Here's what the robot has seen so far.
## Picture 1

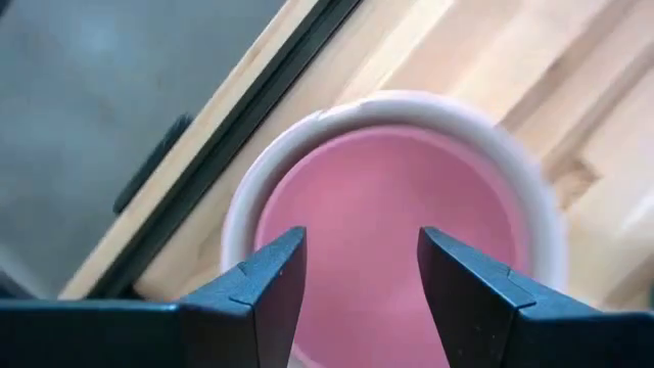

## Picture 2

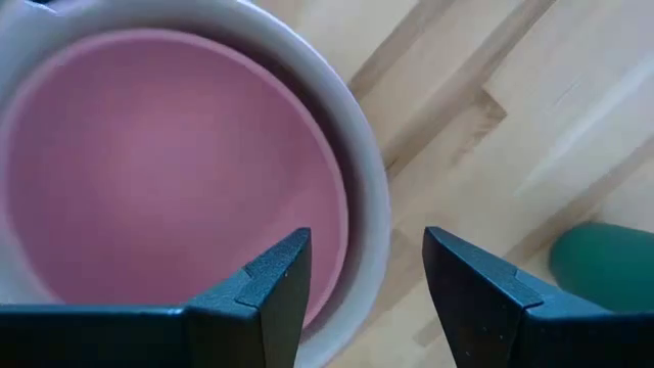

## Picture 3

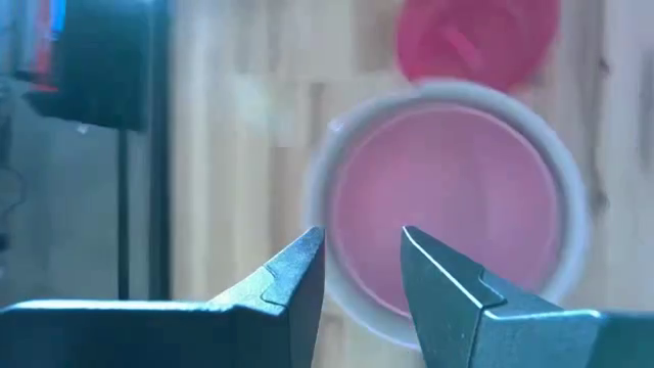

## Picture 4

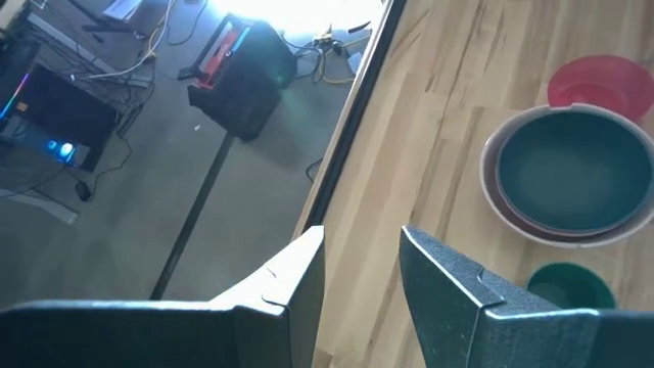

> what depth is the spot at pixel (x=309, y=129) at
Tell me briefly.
About 165.3 cm.
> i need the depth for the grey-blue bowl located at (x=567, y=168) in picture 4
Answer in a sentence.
I'd say 41.2 cm.
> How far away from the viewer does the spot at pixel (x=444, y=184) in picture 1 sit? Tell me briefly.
Close to 18.9 cm.
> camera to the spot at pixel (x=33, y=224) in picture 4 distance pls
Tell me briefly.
222.0 cm.
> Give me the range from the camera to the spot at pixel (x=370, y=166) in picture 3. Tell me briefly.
Roughly 24.8 cm.
